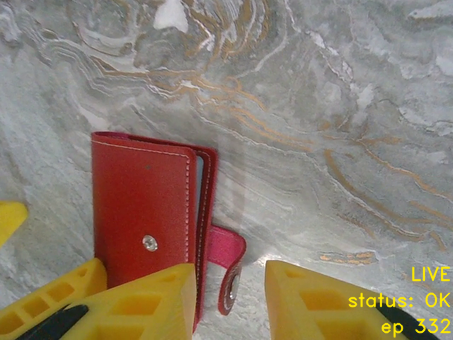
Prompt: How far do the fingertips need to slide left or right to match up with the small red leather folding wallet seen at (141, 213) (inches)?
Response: left: 1.7 inches

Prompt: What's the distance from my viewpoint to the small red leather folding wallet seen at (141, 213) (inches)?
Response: approximately 5.4 inches

